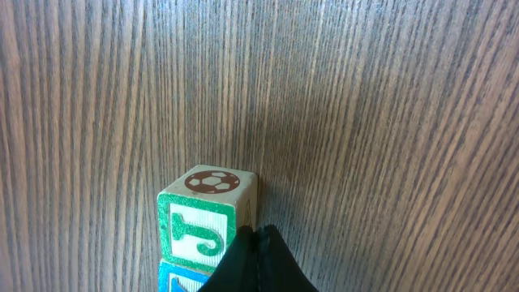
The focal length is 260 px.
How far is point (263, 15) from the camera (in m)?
0.10
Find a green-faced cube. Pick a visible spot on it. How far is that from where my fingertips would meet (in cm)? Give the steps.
Where the fingertips would meet: at (257, 240), depth ≈ 9.5 cm
Green-faced cube: at (208, 201), depth ≈ 8.8 cm
Forward = object depth − fingertip depth = 8.8 − 9.5 = -0.7 cm
Right of the fingertips ≈ -1.6 cm
Down from the fingertips ≈ -1.5 cm
Total distance = √(forward² + right² + down²) = √((-0.7)² + (-1.6)² + (-1.5)²) = 2.3 cm
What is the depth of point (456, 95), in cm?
8.9
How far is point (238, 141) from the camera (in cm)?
11.2
